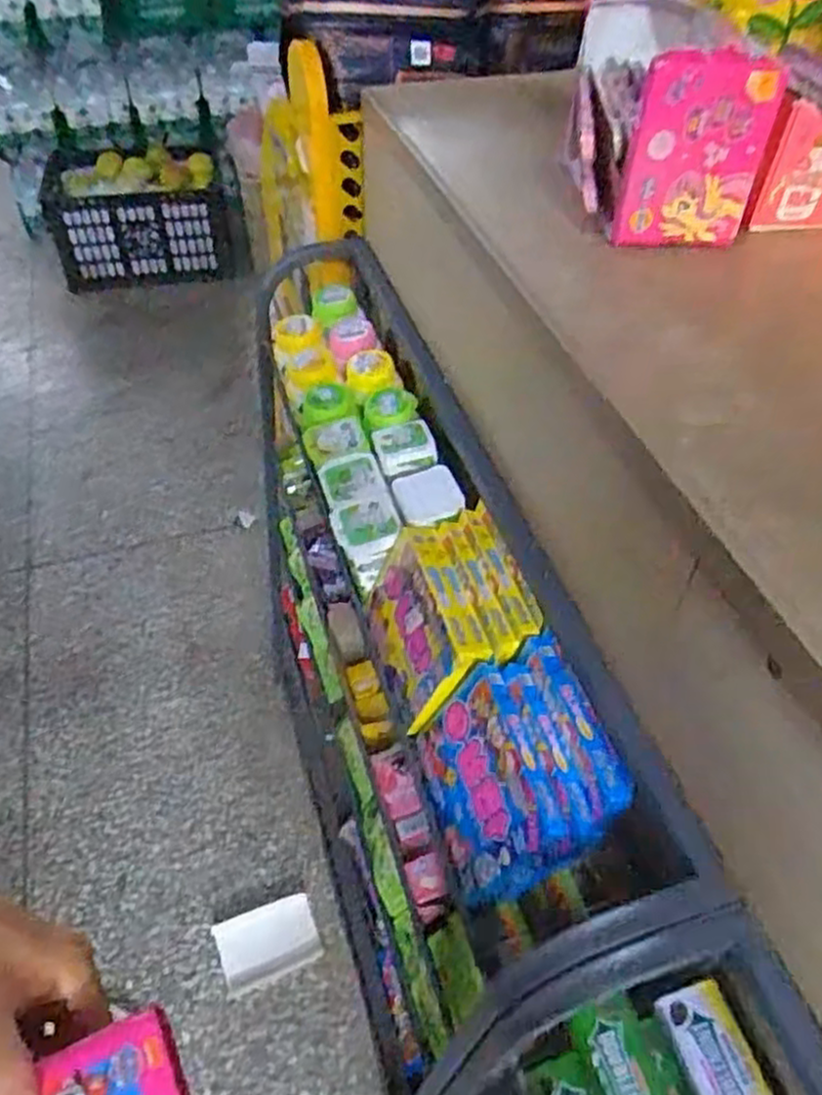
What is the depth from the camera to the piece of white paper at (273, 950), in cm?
102.9
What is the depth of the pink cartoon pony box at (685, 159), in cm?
41.6
